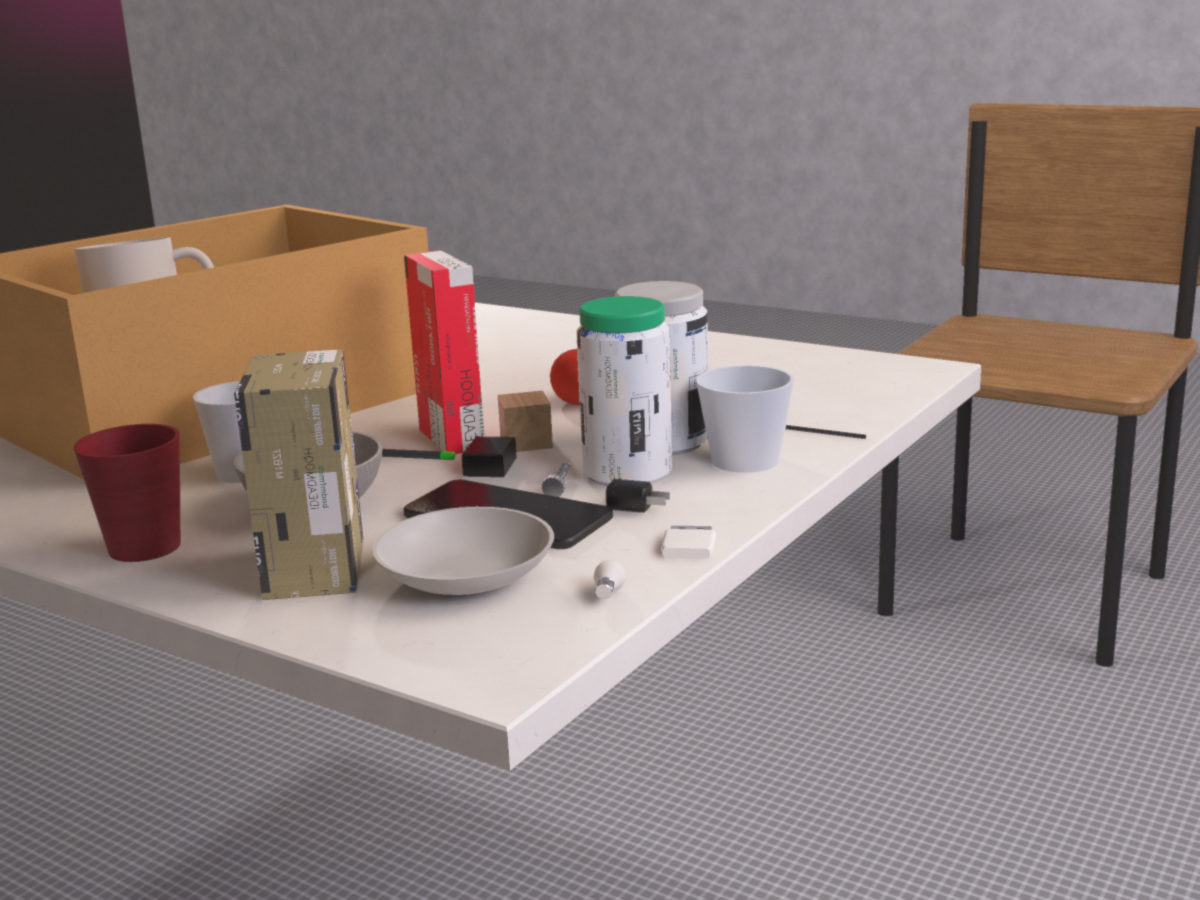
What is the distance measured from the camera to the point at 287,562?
96.0 cm

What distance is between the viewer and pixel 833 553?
2689mm

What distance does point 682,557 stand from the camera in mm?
1007

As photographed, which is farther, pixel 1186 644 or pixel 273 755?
pixel 1186 644

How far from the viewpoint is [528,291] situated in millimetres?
4962

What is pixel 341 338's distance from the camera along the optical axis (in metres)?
1.344

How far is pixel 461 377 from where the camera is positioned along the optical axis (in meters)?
1.223

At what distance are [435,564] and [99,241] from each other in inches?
25.18

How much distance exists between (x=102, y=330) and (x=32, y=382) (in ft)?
0.417

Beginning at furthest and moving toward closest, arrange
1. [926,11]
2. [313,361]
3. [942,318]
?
[942,318]
[926,11]
[313,361]

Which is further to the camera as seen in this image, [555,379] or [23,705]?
[23,705]

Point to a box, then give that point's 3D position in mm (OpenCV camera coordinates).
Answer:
(300, 473), at (-207, 16, 939)

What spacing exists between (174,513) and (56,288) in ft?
1.506

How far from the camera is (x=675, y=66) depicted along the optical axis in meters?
4.518

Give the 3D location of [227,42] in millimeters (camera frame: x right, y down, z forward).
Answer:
(-1535, -1679, 5609)

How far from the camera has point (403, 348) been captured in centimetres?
140.1

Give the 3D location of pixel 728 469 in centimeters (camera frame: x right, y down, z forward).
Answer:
(11.1, 1.7, 117.4)

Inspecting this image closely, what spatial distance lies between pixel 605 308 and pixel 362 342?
0.344 m

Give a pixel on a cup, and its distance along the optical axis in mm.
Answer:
(745,416), 1143 mm
